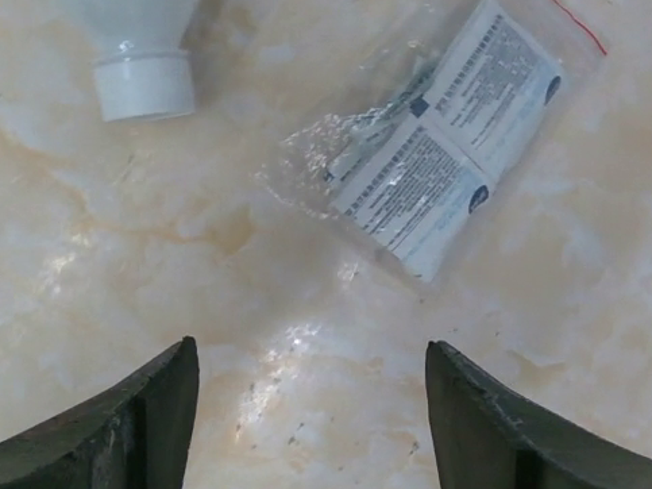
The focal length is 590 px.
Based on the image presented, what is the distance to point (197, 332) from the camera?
22.2cm

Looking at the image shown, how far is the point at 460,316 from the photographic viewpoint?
0.775 feet

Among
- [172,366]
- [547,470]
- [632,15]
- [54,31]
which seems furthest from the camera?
[632,15]

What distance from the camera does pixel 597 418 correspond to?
253mm

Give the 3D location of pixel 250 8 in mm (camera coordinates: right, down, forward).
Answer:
(-26, -82, 207)

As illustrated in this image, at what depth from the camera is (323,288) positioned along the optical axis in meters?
0.226

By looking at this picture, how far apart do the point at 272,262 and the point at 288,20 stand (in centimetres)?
8.7

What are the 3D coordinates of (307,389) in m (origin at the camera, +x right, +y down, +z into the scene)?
(-0.008, 0.058, 0.232)

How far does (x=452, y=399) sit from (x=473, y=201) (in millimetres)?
112

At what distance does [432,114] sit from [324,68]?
0.043 metres

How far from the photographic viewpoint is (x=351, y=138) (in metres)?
0.212

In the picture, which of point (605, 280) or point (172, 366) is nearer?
point (172, 366)

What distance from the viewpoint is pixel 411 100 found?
0.662 feet

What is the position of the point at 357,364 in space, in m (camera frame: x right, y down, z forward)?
(0.012, 0.048, 0.233)

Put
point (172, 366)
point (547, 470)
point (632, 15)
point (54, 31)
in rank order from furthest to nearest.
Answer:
point (632, 15), point (54, 31), point (172, 366), point (547, 470)

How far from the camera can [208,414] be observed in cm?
22.8

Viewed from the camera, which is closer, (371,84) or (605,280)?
(371,84)

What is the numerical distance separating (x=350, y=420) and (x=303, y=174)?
0.101 meters

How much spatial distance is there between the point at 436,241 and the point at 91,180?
126 millimetres

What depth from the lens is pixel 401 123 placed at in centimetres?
20.1

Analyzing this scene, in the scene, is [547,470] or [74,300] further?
[74,300]

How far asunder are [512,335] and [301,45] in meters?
0.142

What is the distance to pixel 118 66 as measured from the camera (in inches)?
6.73
